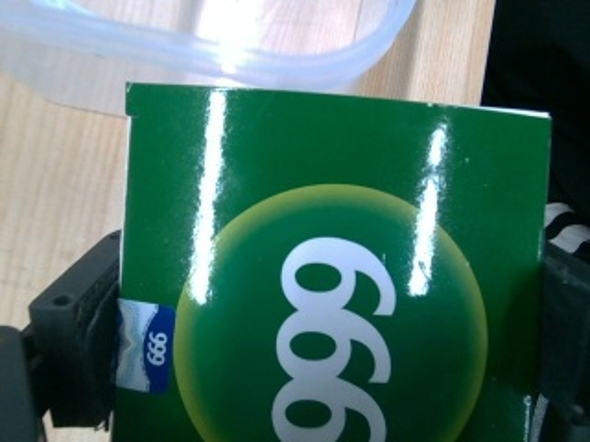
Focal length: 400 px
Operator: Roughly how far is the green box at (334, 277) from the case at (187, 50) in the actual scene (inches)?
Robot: 3.2 inches.
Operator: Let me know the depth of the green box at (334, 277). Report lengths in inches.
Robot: 2.9 inches.
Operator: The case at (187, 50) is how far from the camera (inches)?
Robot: 4.4 inches.
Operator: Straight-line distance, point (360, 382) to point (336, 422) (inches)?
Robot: 0.3 inches.
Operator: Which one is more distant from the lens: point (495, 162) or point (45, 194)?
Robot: Point (45, 194).
